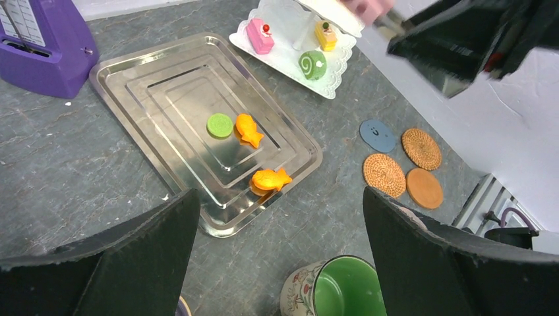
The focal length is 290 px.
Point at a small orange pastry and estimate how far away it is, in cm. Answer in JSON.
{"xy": [245, 124], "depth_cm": 48.7}
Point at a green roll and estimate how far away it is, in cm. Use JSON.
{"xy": [311, 59], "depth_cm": 58.9}
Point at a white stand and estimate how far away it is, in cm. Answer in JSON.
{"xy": [309, 22], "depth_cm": 62.6}
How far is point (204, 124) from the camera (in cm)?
47.8
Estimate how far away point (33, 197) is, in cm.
35.0
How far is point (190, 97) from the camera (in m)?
0.494
